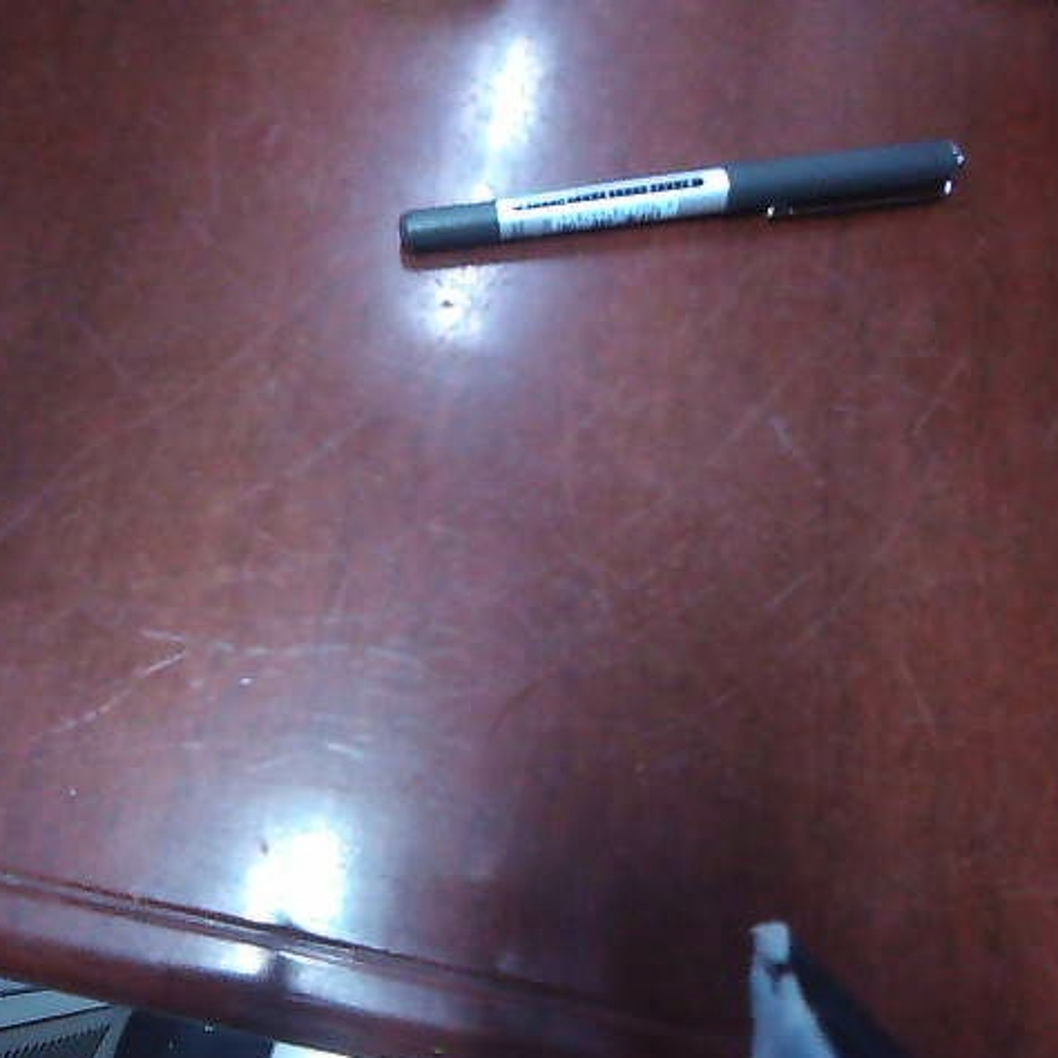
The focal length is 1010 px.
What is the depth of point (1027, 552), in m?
0.22
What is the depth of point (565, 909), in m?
0.20
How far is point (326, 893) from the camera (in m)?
0.20
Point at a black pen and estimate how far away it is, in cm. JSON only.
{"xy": [893, 172], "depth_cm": 24.2}
